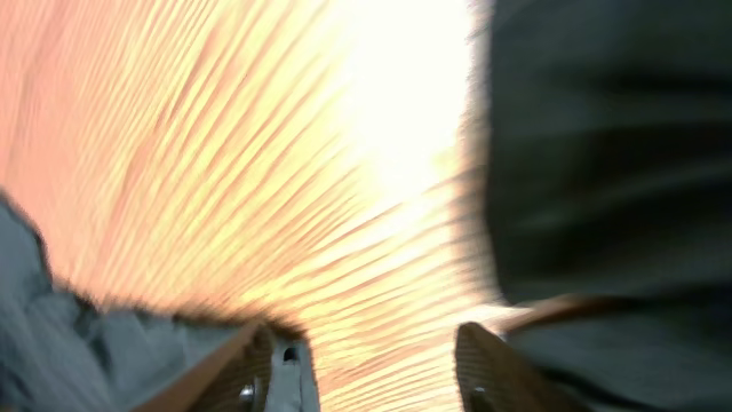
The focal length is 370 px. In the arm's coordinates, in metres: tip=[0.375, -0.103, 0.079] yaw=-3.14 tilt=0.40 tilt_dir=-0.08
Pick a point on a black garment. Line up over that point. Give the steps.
Black garment: pixel (609, 190)
Spot straight below the gripper: (438, 213)
Offset right in the image ≈ 0.061 m
Offset up in the image ≈ 0.022 m
Image right, in the arm's axes = (cos(yaw), sin(yaw)) = (cos(-3.14), sin(-3.14)) = (-1.000, -0.002)
Image up, in the arm's axes = (-sin(yaw), cos(yaw)) = (0.002, -1.000)
Move = offset right × image right + offset up × image up = 0.061 × (-1.000, -0.002) + 0.022 × (0.002, -1.000) = (-0.061, -0.022) m
Target = tip + move = (0.375, -0.103) + (-0.061, -0.022) = (0.314, -0.125) m
Distance to move = √((-0.061)² + (-0.022)²) = 0.065 m
Lined up before the move (within 0.02 m)? 0.065 ≥ 0.02, so no
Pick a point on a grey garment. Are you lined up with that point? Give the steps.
Grey garment: pixel (89, 361)
Spot straight below the gripper: (438, 213)
Offset right in the image ≈ -0.362 m
Offset up in the image ≈ -0.244 m
Image right, in the arm's axes = (cos(yaw), sin(yaw)) = (cos(-3.14), sin(-3.14)) = (-1.000, -0.002)
Image up, in the arm's axes = (-sin(yaw), cos(yaw)) = (0.002, -1.000)
Move = offset right × image right + offset up × image up = -0.362 × (-1.000, -0.002) + (-0.244) × (0.002, -1.000) = (0.362, 0.245) m
Target = tip + move = (0.375, -0.103) + (0.362, 0.245) = (0.737, 0.142) m
Distance to move = √(0.362² + 0.245²) = 0.437 m
Lined up (within 0.02 m)? 0.437 ≥ 0.02, so no
